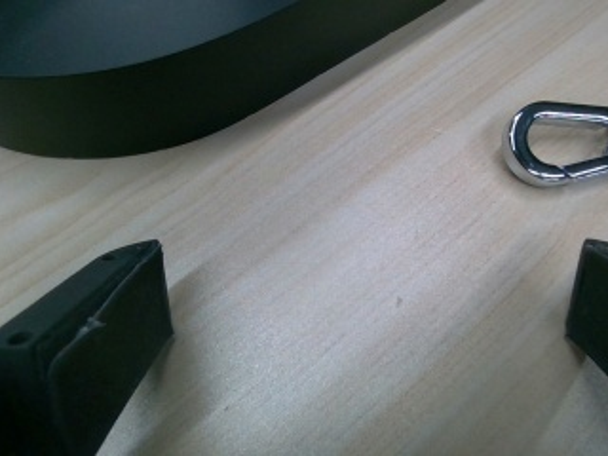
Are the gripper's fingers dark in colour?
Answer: Yes, they're dark.
How far is the silver carabiner near <589, 143> from where the picture was taken?
Answer: 12 cm
Which one is more distant from the lens: pixel <190, 371> or pixel <291, 42>?
Answer: Pixel <291, 42>
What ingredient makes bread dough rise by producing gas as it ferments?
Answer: Yeast makes bread dough rise.
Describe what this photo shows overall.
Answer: A close-up view looks down on a pale surface with a wood-grain pattern. Two dark gripper fingers come in at the left and right edges, with a shiny silver carabiner at the right and part of a dark, curved-sided object at the top left.
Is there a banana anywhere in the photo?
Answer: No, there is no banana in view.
